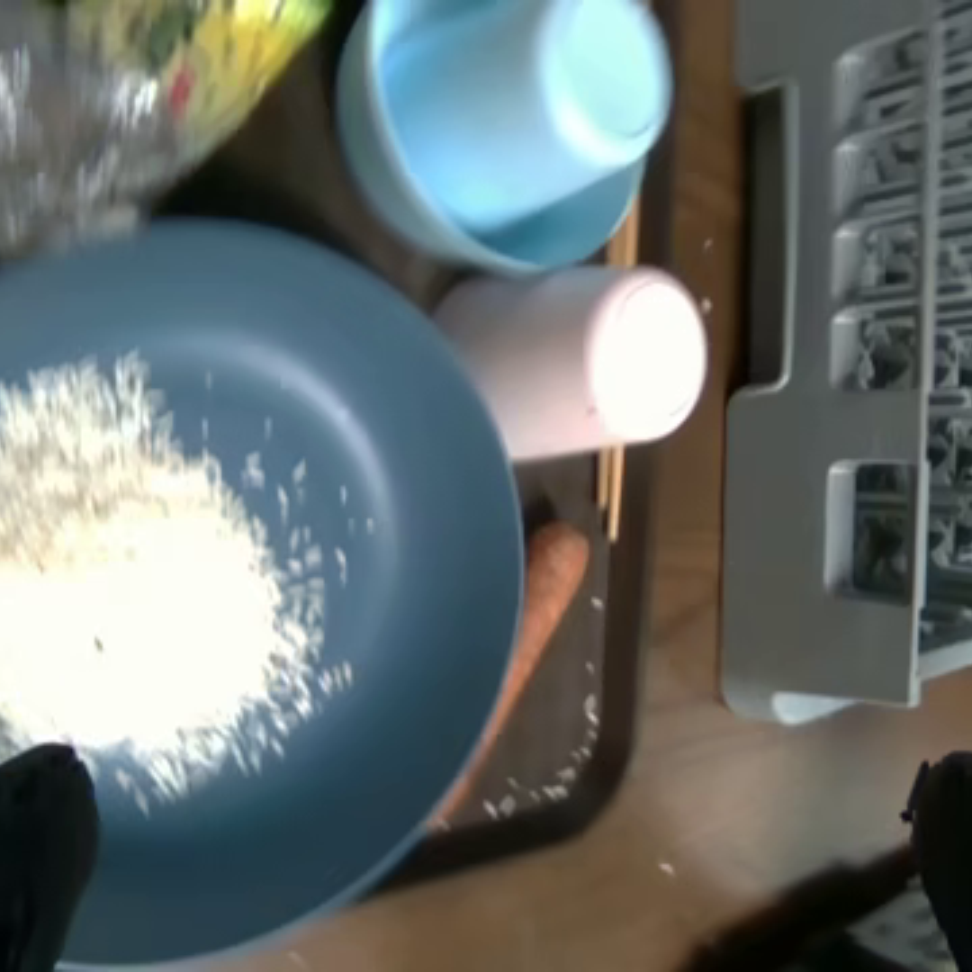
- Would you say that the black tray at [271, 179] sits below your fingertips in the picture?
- No.
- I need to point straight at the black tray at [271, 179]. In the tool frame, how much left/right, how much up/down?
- Left by 7.7 cm; up by 3.6 cm.
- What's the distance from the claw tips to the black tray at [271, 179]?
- 24.9 cm.
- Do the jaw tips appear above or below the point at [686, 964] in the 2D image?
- Above.
